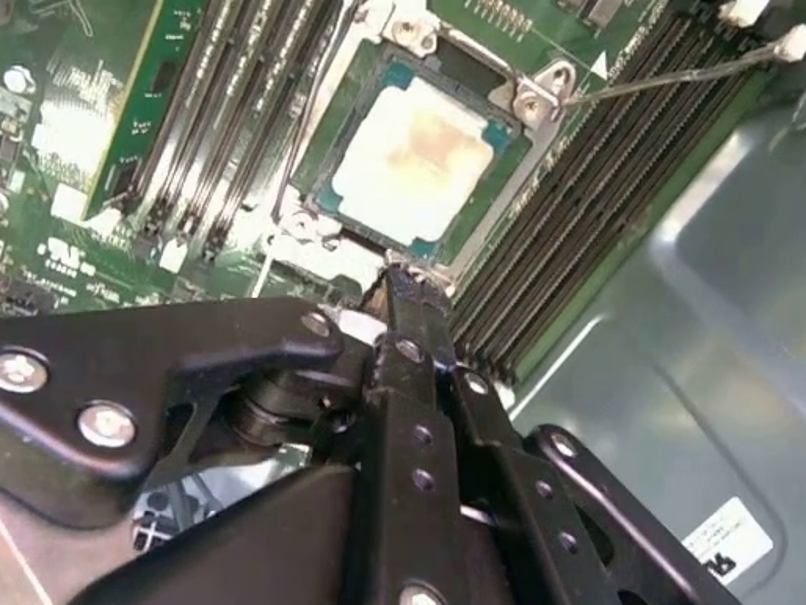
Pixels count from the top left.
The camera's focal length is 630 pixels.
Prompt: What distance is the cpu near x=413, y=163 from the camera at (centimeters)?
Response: About 20.2 centimeters

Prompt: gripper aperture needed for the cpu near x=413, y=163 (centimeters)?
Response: About 4.4 centimeters

